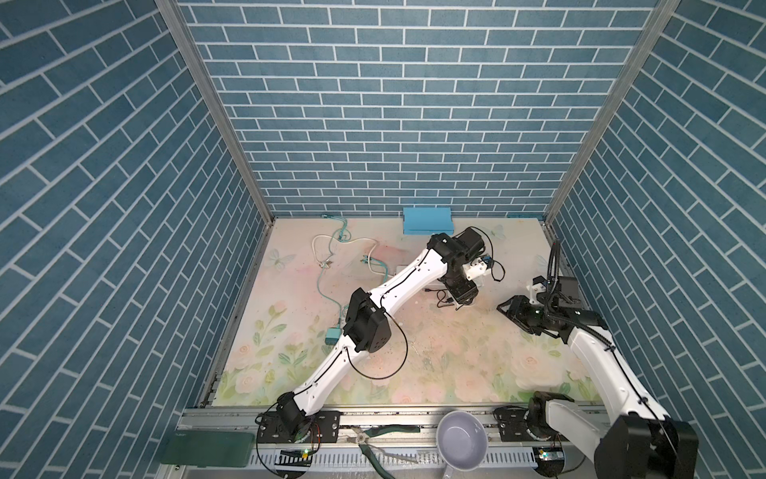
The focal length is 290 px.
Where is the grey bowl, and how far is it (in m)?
(462, 438), 0.731 m
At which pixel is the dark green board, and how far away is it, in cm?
(201, 448), 69.5 cm
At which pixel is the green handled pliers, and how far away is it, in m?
(361, 437), 0.725 m
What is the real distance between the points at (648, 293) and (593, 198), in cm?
36.6
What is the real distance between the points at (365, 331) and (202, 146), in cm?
73.6
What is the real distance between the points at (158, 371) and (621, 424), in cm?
91.6
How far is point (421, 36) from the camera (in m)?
0.771
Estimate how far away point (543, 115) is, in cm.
94.4
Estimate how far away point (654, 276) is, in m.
0.763
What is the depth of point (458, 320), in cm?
94.8
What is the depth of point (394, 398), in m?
0.802
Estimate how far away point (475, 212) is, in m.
1.268
